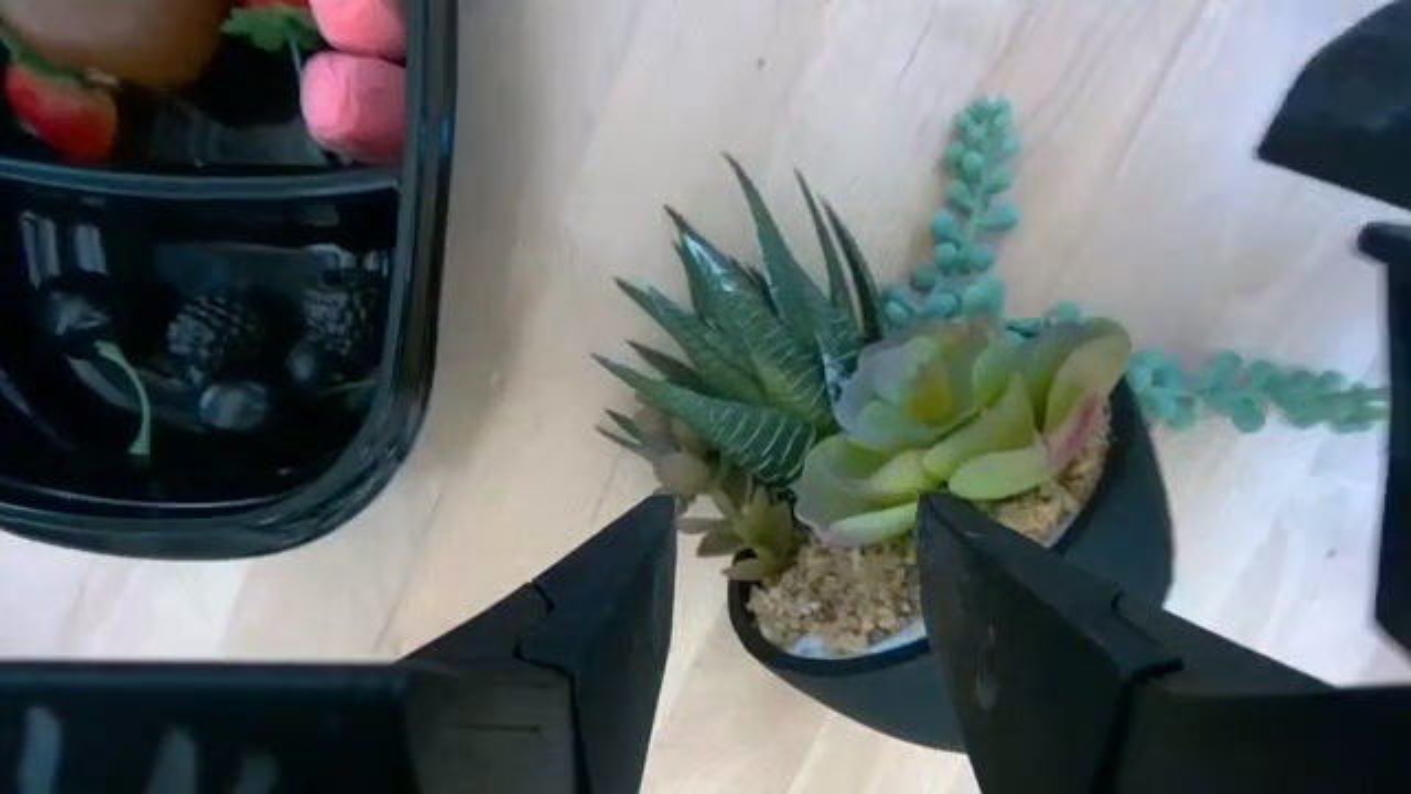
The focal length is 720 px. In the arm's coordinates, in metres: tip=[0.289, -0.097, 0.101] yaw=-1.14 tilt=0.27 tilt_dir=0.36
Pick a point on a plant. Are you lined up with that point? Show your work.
Plant: at (885, 451)
Spot straight below the gripper: (749, 462)
Error right in the picture ≈ 0.024 m
Error up in the picture ≈ 0.008 m
Picture right, in the arm's axes = (cos(yaw), sin(yaw)) = (cos(-1.14), sin(-1.14)) = (0.418, -0.909)
Picture up, in the arm's axes = (-sin(yaw), cos(yaw)) = (0.909, 0.418)
Move = error right × picture right + error up × picture up = 0.024 × (0.418, -0.909) + 0.008 × (0.909, 0.418) = (0.017, -0.018) m
New position = tip + move = (0.289, -0.097) + (0.017, -0.018) = (0.306, -0.115) m
Length of the move = √(0.017² + (-0.018)²) = 0.025 m
Lined up (within 0.02 m)? 0.025 ≥ 0.02, so no
